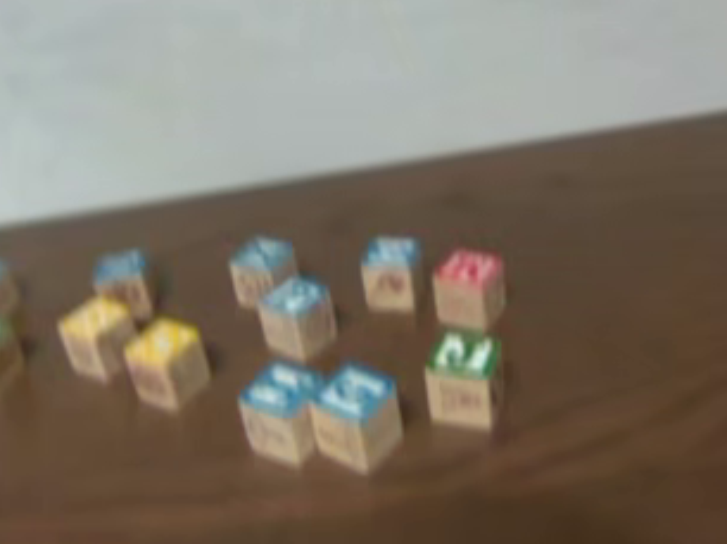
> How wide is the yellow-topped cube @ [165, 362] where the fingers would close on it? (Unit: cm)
About 4.5 centimeters.
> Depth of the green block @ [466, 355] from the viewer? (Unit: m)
About 0.358 meters.
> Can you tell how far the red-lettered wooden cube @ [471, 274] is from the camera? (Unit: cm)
About 41.7 centimeters.
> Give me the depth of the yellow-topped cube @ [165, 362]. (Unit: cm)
About 38.8 centimeters.
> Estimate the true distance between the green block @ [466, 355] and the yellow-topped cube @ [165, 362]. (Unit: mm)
About 151 millimeters.
